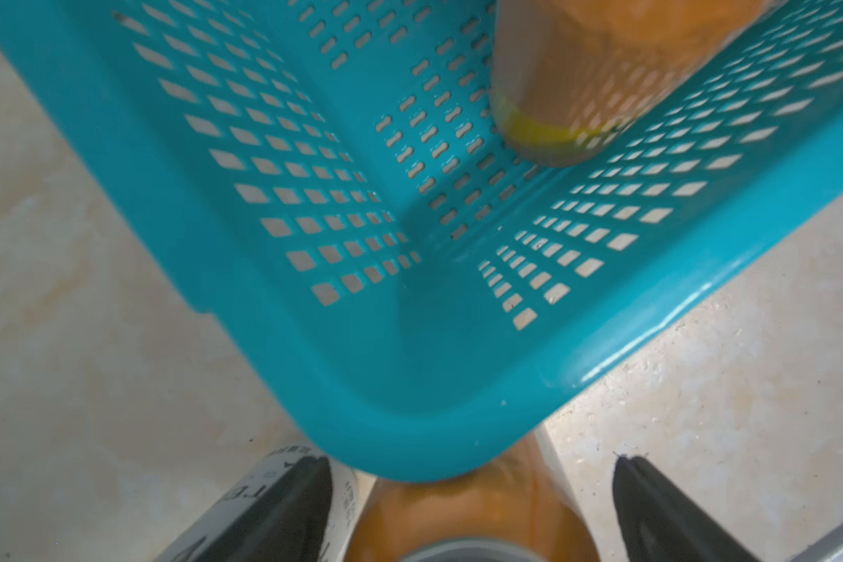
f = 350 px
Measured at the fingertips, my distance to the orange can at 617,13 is 10.5 cm.
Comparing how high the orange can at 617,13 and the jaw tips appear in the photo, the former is higher.
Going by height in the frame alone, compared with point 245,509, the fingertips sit higher.
